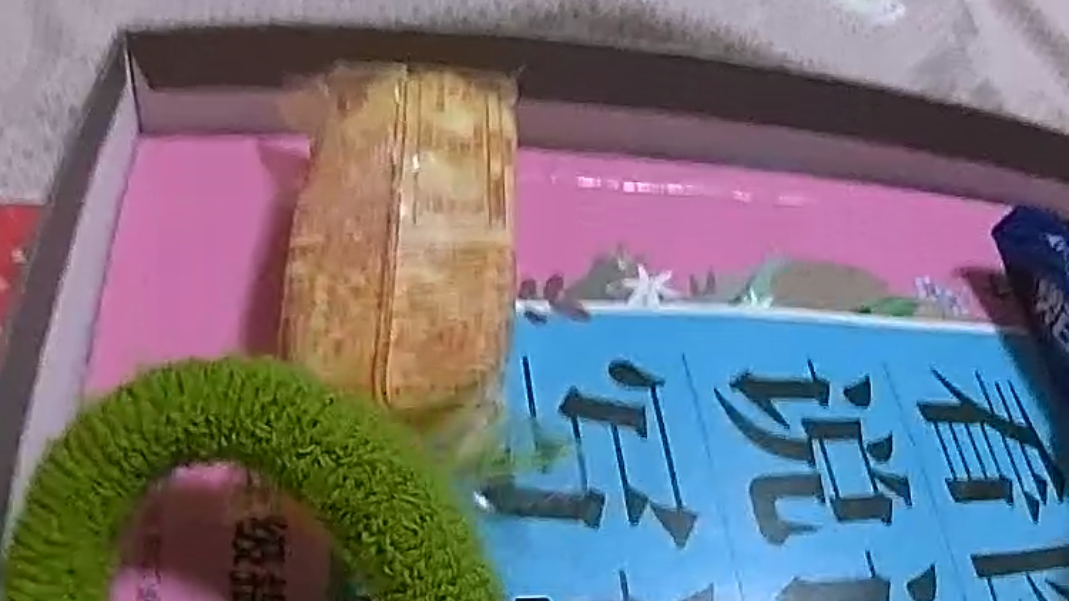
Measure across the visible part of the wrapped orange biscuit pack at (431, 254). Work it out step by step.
Actual span ≈ 3.9 cm
Opposite edges: (287, 240), (514, 262)
Span in pixels = sqrt((514 - 287)^2 + (262 - 240)^2) = 228 px
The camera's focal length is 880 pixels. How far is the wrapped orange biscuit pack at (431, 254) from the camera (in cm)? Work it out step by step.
Depth = focal length * actual span / span in pixels = 880 * 3.9 / 228 = 15.1 cm
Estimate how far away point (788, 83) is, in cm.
20.0
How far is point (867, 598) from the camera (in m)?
0.149
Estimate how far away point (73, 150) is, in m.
0.151
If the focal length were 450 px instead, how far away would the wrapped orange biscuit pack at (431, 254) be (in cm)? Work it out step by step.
Depth = focal length * actual span / span in pixels = 450 * 3.9 / 228 = 7.7 cm
